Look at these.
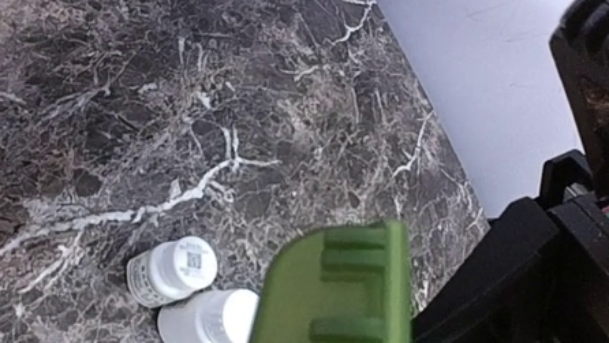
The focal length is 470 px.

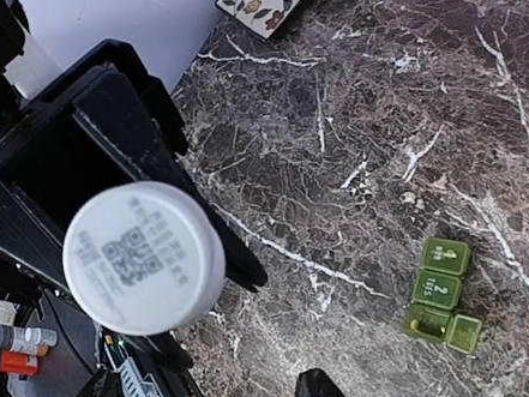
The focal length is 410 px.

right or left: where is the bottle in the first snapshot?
Left
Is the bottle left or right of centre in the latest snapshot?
Left
